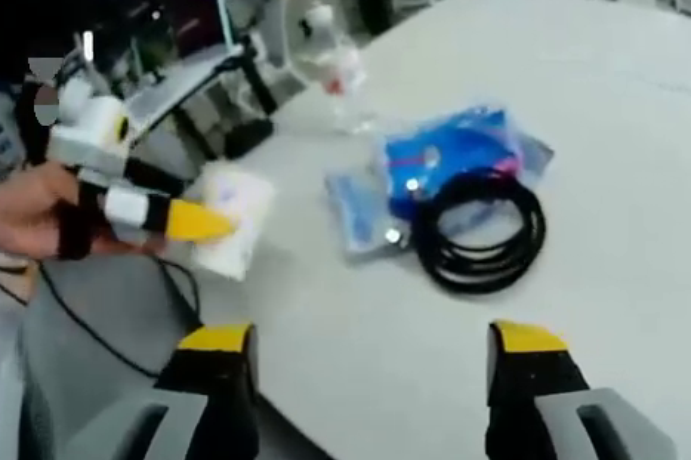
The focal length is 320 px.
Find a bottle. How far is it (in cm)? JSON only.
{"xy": [333, 53], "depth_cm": 35.3}
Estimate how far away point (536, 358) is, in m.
0.066
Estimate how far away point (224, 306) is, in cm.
27.5
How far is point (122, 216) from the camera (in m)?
0.171
